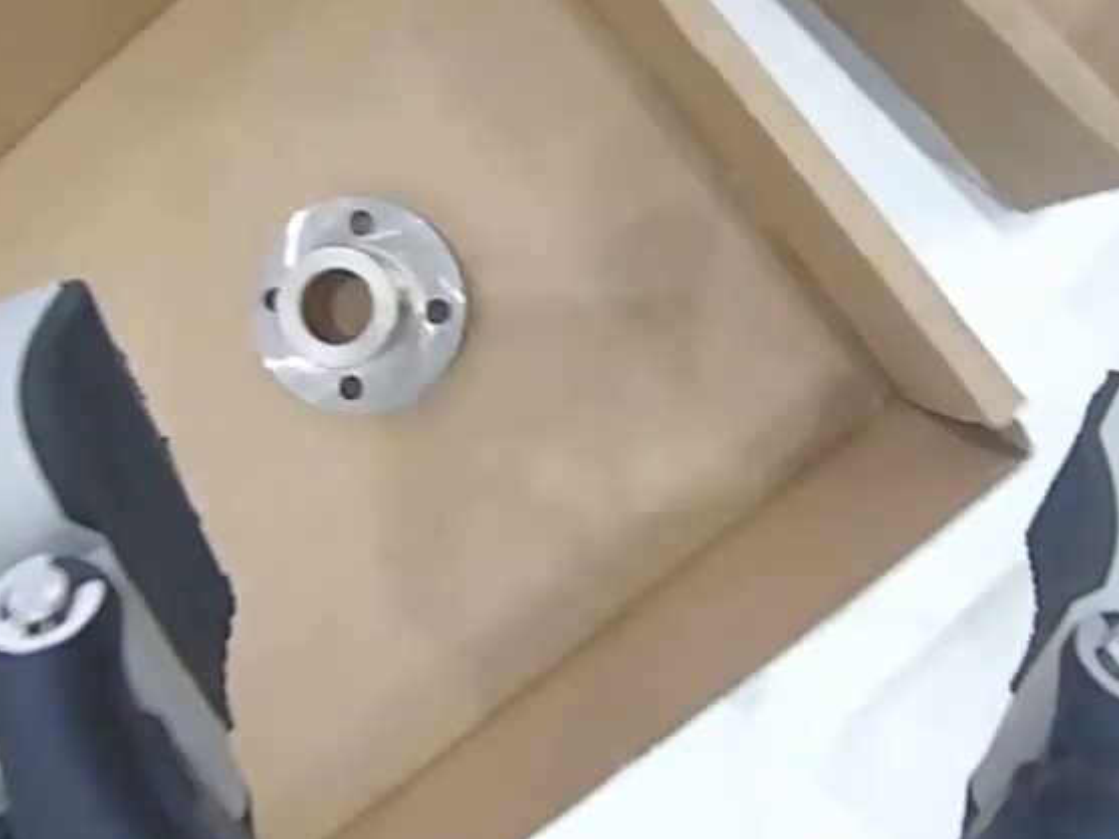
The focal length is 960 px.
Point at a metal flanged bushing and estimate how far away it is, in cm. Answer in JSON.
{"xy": [362, 294], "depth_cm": 24.1}
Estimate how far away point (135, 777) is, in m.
0.067
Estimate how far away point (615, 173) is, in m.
0.245
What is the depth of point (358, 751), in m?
0.256
